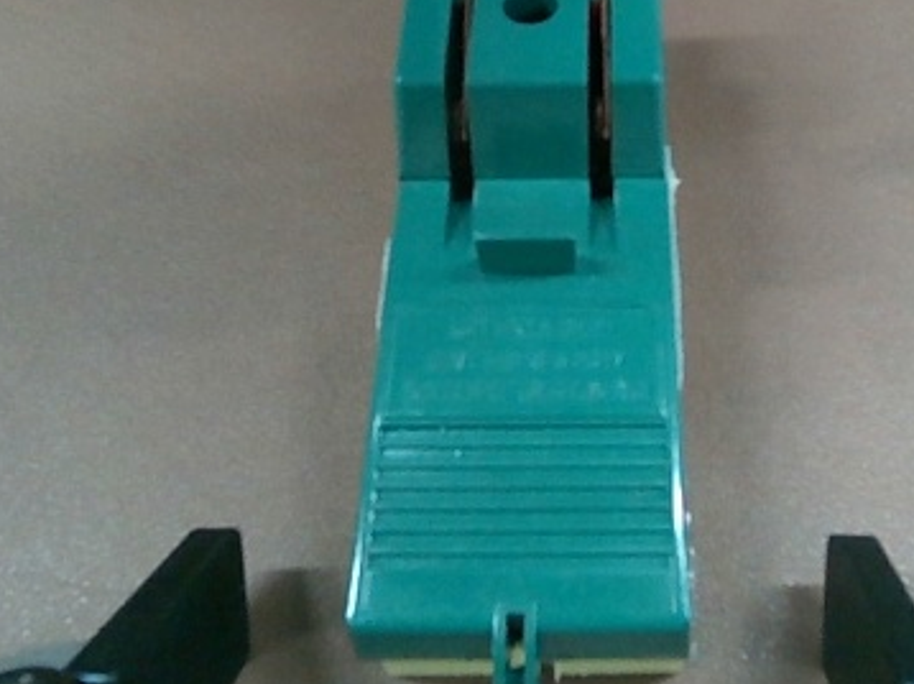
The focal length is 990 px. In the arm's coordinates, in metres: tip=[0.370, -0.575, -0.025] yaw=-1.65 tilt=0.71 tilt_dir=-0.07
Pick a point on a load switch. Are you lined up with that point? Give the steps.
Load switch: at (519, 363)
Where the gripper would land if it went straight down: (533, 594)
Offset right in the image ≈ 0.000 m
Offset up in the image ≈ 0.019 m
Image right, in the arm's axes = (cos(yaw), sin(yaw)) = (cos(-1.65), sin(-1.65)) = (-0.079, -0.997)
Image up, in the arm's axes = (-sin(yaw), cos(yaw)) = (0.997, -0.079)
Move = offset right × image right + offset up × image up = 0.000 × (-0.079, -0.997) + 0.019 × (0.997, -0.079) = (0.019, -0.002) m
Goal = tip + move = (0.370, -0.575) + (0.019, -0.002) = (0.389, -0.577) m
Distance to move = √(0.019² + (-0.002)²) = 0.019 m
Lined up (within 0.02 m)? 0.019 < 0.02, so yes
